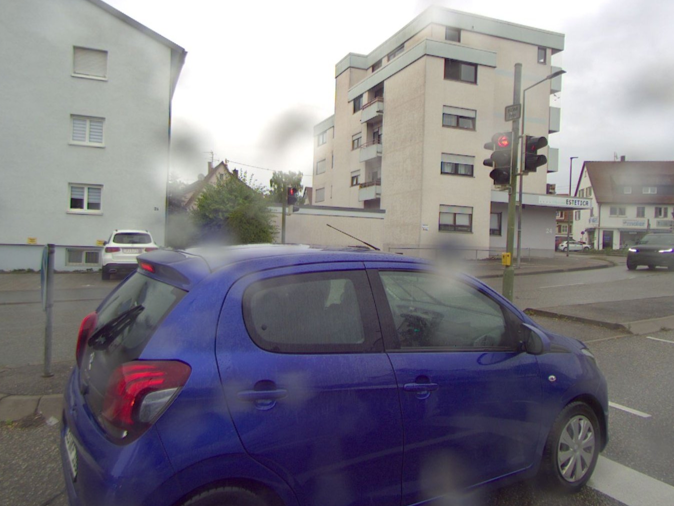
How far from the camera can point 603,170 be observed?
2901 inches

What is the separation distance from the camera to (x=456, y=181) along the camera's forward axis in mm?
30665

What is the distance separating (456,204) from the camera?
1212 inches

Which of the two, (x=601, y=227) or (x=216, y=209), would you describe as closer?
(x=216, y=209)

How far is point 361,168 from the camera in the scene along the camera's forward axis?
36.6 meters

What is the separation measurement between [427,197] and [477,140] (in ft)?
16.4

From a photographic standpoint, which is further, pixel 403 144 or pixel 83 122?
pixel 403 144

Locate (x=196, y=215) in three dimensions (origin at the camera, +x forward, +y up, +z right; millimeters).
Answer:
(18039, 1363, -5262)

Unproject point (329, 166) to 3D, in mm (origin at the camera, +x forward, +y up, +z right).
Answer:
(47411, 8000, -779)

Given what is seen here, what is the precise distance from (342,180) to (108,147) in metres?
22.6

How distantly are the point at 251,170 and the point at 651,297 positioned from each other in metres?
13.5

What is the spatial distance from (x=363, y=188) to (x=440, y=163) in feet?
20.9

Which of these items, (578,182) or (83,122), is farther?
(578,182)

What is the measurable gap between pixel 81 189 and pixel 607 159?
75768 mm

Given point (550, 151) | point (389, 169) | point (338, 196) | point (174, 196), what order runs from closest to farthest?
point (389, 169) < point (550, 151) < point (338, 196) < point (174, 196)

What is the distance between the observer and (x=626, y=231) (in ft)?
232

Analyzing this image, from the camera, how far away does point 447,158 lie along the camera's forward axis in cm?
3063

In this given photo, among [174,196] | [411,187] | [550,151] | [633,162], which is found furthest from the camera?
[633,162]

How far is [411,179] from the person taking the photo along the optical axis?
30.3 meters

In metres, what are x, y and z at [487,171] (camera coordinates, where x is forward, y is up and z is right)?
(7.93, 1.25, 2.36)

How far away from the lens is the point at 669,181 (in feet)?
230

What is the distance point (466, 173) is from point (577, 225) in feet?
178

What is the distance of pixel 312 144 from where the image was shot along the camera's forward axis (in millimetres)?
51819
